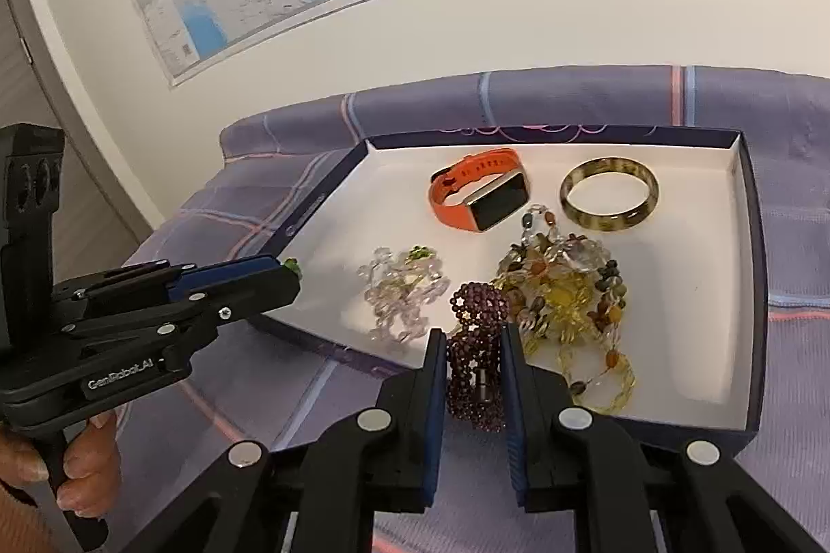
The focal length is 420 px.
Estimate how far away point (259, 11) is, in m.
0.41
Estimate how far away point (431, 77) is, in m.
0.39
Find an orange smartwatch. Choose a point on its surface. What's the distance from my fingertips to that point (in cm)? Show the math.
Where the fingertips would meet: at (473, 353), depth ≈ 12.9 cm
Orange smartwatch: at (500, 198), depth ≈ 25.2 cm
Ahead = object depth − fingertip depth = 25.2 − 12.9 = 12.3 cm
Right of the fingertips ≈ 1.7 cm
Down from the fingertips ≈ -6.0 cm
Distance = √(ahead² + right² + down²) = √(12.3² + 1.7² + (-6.0)²) = 13.8 cm
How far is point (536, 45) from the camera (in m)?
0.32
